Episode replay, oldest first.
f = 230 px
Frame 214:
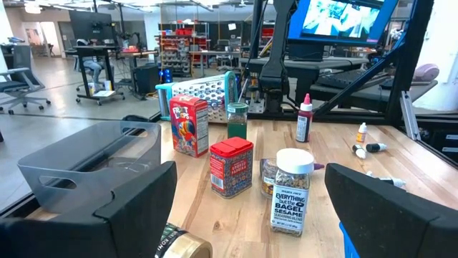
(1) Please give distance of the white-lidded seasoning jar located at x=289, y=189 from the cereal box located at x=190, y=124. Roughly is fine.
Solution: 29 cm
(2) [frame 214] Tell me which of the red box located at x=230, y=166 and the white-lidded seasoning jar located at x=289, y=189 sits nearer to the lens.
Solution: The white-lidded seasoning jar
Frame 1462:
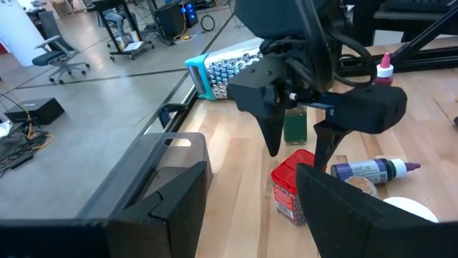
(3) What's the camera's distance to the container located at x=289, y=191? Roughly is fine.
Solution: 28 cm
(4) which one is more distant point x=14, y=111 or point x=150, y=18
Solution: Point x=150, y=18
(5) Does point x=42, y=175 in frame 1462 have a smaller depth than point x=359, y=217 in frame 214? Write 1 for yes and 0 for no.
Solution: 0
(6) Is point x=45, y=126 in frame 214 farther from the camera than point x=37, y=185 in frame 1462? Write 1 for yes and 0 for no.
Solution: 1
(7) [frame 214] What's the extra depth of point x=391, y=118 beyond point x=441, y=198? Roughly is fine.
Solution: 31 cm
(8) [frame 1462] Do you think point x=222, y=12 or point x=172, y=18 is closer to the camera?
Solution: Point x=172, y=18
